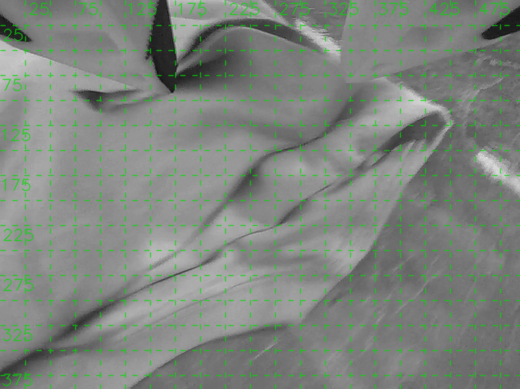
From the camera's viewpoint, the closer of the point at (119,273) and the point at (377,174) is the point at (377,174).
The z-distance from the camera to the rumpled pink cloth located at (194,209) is 17.1 centimetres.
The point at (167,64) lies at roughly 8.5 centimetres from the camera.
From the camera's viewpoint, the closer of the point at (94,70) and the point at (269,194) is the point at (94,70).
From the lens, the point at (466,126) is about 13.8 centimetres away.
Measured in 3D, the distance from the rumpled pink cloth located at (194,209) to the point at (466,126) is 13.5 centimetres.
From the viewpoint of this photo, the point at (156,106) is 19.5 centimetres away.
